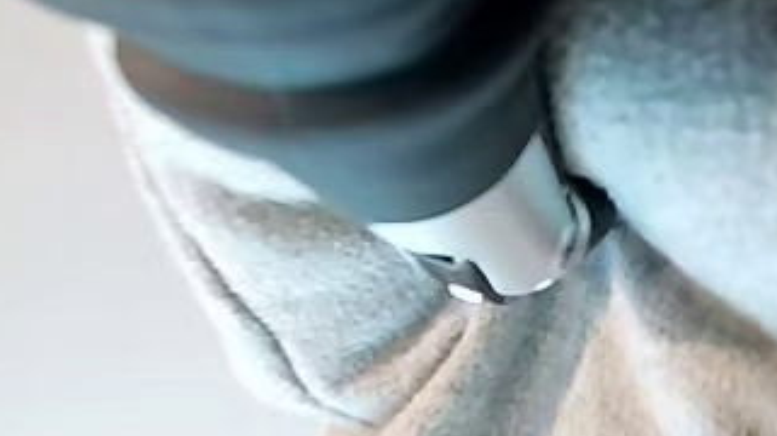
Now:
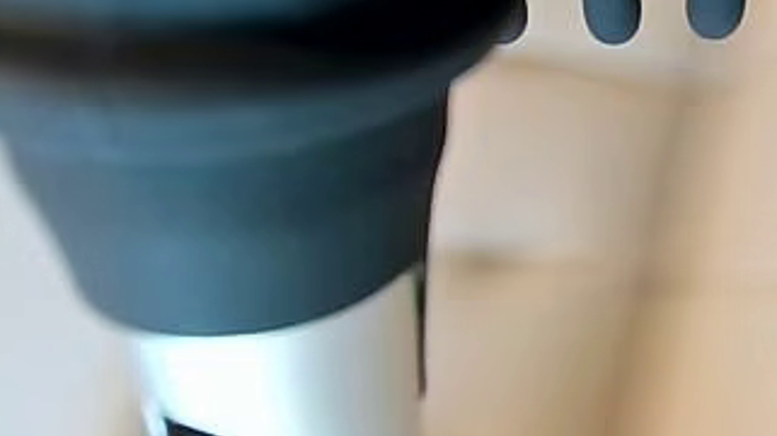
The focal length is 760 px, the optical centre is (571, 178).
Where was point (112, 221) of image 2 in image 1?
on the gripper
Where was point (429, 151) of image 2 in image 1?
on the gripper
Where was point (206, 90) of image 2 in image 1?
on the gripper
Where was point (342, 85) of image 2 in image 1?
on the gripper
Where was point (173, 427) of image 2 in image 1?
on the gripper
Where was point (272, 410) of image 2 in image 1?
on the gripper
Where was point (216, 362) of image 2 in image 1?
on the gripper
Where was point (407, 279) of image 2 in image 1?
on the gripper
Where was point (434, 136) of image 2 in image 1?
on the gripper
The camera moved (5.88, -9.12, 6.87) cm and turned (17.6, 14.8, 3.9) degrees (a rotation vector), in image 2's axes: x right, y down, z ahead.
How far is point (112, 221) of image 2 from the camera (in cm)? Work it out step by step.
Same point in image 1: it moves with the camera, so can't triangulate
Depth by eye ~ 6.2 cm
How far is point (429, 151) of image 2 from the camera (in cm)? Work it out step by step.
Same point in image 1: it moves with the camera, so can't triangulate
Depth by eye ~ 7.5 cm
